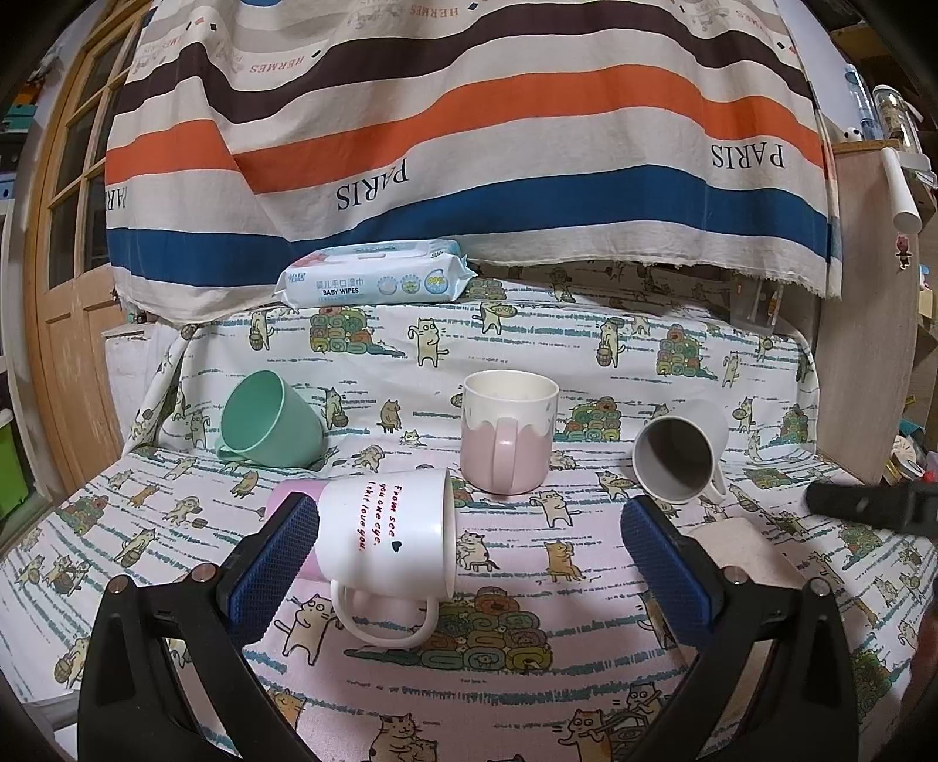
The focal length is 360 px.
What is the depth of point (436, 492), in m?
0.18
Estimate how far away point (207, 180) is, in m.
0.28
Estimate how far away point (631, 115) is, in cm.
28.1
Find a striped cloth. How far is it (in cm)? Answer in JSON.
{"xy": [656, 131], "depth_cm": 27.6}
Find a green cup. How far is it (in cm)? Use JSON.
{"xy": [255, 427], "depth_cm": 34.0}
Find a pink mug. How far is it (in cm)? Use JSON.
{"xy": [509, 408], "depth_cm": 27.4}
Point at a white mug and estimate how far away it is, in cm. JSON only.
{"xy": [679, 448], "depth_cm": 33.5}
